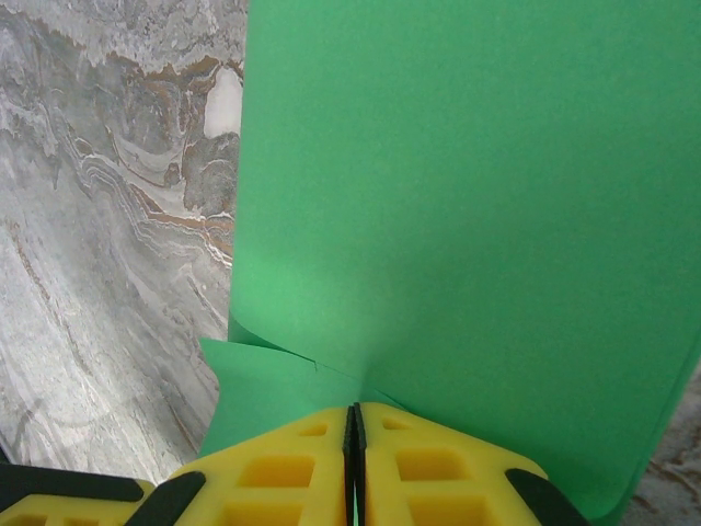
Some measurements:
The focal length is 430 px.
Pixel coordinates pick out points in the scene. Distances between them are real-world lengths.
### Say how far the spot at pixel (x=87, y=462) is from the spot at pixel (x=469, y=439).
The distance is about 24.5 centimeters.

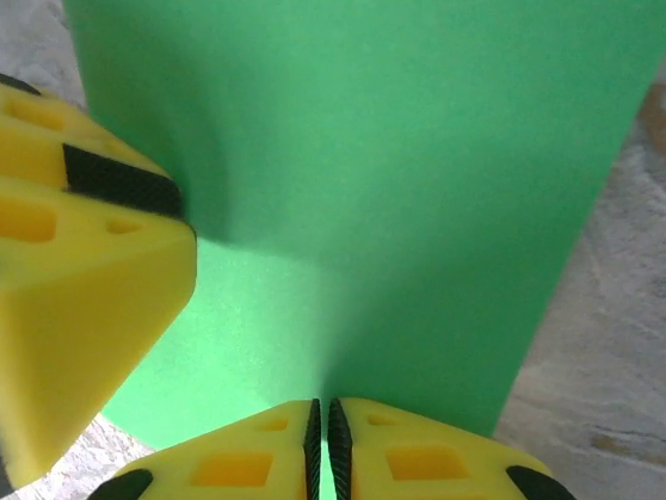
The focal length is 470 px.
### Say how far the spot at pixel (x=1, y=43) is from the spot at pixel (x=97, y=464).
The distance is about 12.7 centimeters.

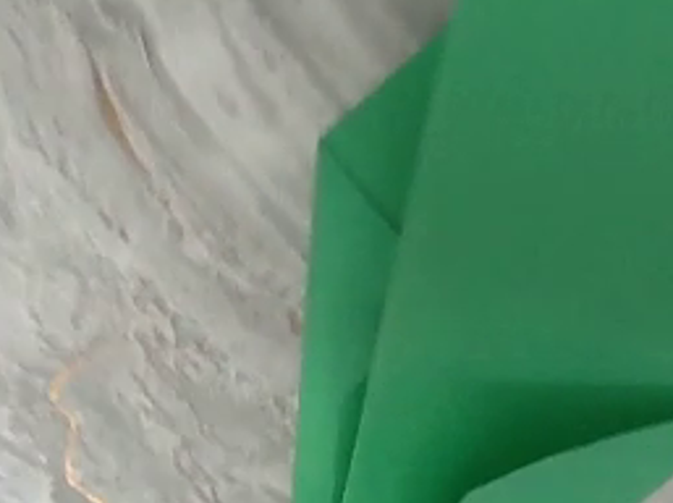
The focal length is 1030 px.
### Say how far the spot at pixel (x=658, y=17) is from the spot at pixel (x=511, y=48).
The distance is about 2.8 centimeters.

